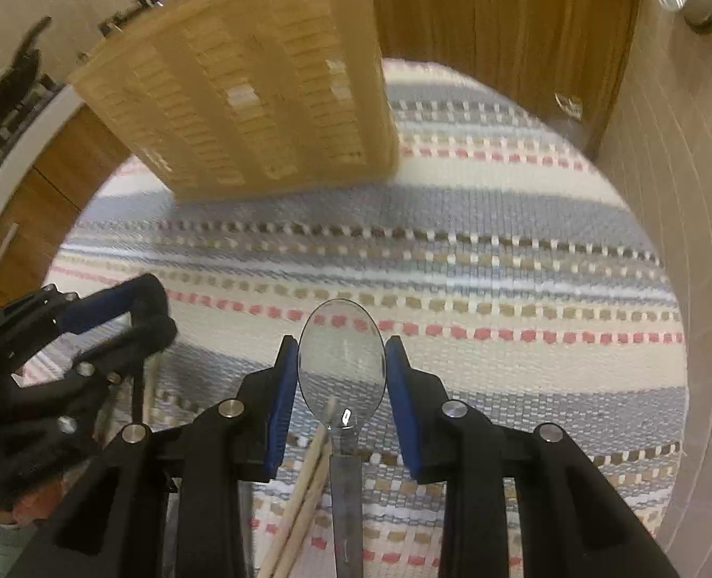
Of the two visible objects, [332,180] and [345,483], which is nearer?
[345,483]

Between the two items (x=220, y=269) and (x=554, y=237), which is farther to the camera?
(x=220, y=269)

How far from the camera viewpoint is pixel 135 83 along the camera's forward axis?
123mm

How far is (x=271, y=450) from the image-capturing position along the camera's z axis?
7.5cm

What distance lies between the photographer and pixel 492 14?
665mm

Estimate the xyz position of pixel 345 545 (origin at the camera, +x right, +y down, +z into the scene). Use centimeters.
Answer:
(-0.3, 10.8, 10.6)

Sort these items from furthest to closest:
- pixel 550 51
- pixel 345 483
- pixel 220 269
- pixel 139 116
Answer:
1. pixel 550 51
2. pixel 220 269
3. pixel 139 116
4. pixel 345 483

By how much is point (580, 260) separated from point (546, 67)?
40.09 inches

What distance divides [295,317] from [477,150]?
0.170 metres

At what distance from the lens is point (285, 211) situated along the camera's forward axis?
0.219 metres

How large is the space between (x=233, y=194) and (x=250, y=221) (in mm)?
29

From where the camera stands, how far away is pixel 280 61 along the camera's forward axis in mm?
124

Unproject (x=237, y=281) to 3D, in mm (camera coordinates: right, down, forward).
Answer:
(-77, -4, 205)

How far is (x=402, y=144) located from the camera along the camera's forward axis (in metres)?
0.224

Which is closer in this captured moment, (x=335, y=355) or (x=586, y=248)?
(x=335, y=355)

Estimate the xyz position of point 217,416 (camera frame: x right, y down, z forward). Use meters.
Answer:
(-0.037, 0.035, 0.078)

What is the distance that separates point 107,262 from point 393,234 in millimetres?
260

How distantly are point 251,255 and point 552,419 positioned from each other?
0.208m

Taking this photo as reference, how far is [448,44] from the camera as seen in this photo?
850mm

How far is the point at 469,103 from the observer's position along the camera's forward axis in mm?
230

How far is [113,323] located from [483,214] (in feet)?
0.950

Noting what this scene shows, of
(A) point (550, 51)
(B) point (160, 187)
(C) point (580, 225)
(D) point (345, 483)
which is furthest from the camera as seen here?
(A) point (550, 51)

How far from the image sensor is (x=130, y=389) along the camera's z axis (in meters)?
0.189
